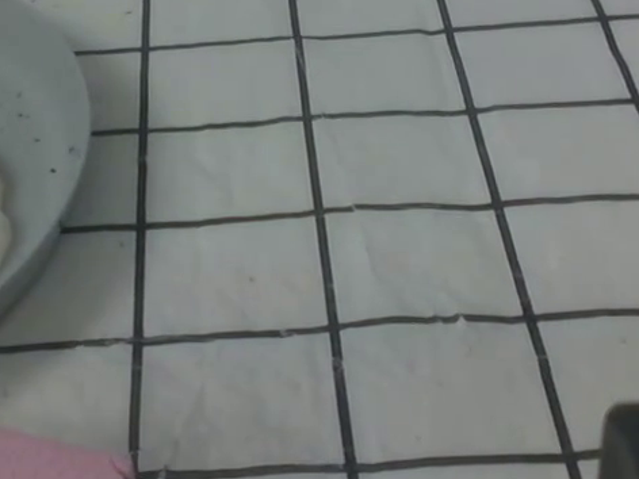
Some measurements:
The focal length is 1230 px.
In this image, the depth of pixel (x=255, y=52) is roughly 15 inches.
The Euclidean distance from pixel (x=214, y=45) to pixel (x=622, y=474) measures 12 inches.
The distance between the camera and pixel (x=196, y=142) comes out to 14 inches.
The straight-line distance between pixel (x=196, y=142) and pixel (x=255, y=52) is 2 inches.
distance from pixel (x=176, y=118) to pixel (x=260, y=127) is roughly 1 inch
